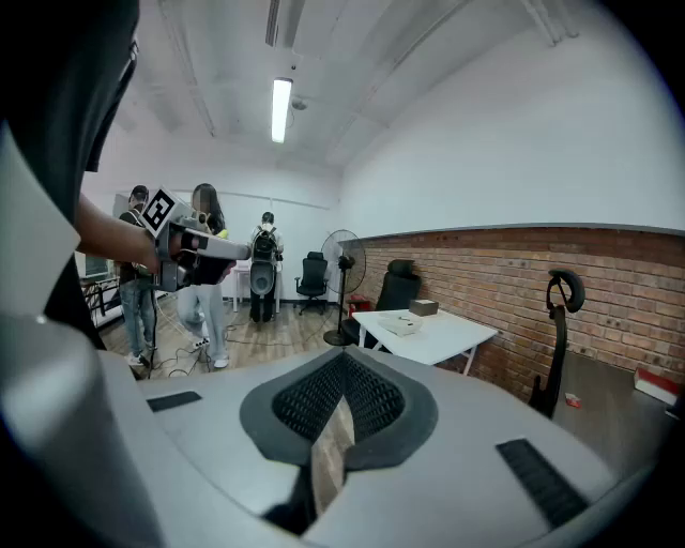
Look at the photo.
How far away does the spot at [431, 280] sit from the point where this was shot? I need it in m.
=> Roughly 1.43 m.
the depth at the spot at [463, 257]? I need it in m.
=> Roughly 1.14 m.
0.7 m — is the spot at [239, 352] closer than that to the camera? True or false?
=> False.
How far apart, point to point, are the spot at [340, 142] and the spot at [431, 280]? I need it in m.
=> Roughly 2.90 m.
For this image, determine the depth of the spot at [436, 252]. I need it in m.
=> Roughly 1.41 m.
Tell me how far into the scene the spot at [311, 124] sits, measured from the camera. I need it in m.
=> Roughly 2.17 m.
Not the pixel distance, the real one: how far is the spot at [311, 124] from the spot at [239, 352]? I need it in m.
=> Roughly 3.48 m.
